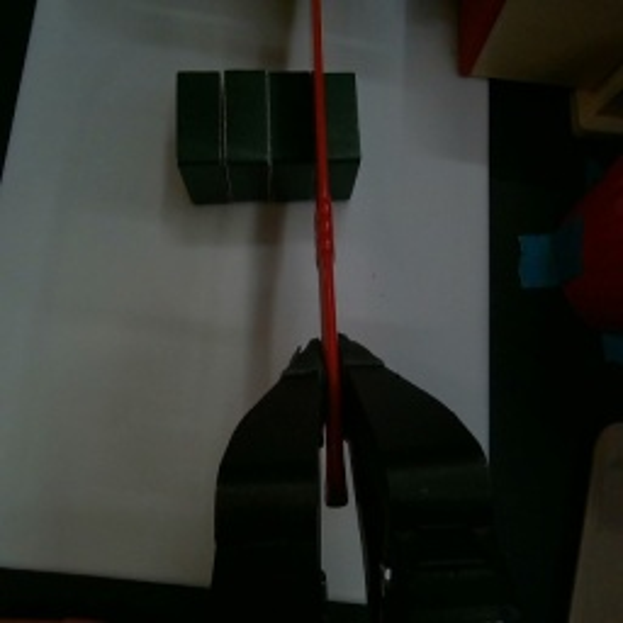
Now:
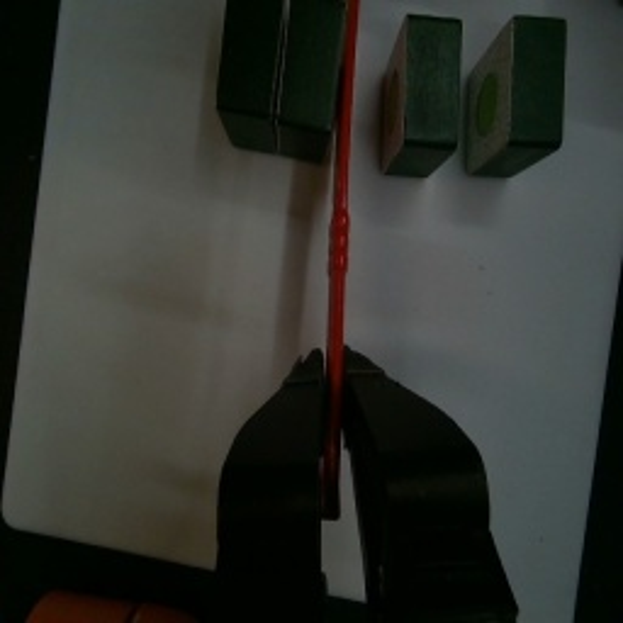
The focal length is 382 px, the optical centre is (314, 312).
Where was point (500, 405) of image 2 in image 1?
hidden
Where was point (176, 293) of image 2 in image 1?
[101, 316]
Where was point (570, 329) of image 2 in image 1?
[449, 316]
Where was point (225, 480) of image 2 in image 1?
on the gripper
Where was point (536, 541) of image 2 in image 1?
hidden
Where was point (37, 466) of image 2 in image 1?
out of view
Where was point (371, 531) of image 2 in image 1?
on the gripper
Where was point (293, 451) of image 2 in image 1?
on the gripper
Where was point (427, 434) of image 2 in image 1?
on the gripper
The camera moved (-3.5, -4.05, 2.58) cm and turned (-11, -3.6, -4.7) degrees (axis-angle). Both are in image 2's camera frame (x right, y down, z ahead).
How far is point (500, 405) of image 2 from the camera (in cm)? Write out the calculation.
Same point in image 1: hidden, so can't triangulate
Depth ≈ 19.1 cm
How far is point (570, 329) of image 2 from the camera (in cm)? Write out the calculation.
Same point in image 1: (449, 316)
Lens distortion: small
Corrected for the turn = (449, 316) rotated by (11, 3.6, 4.7) degrees = (481, 254)
Parallax in x = 481 - 570 = -89 px
Pixels from centre = 481 - 314 = 167 px
Depth = (focal length · move right - pixels from centre · move ahead) / parallax = (382 · (-3.5) - 167 · 2.58) / (-89) = (-1337 - 430.86) / (-89) = -1767.86 / (-89) = 19.9 cm
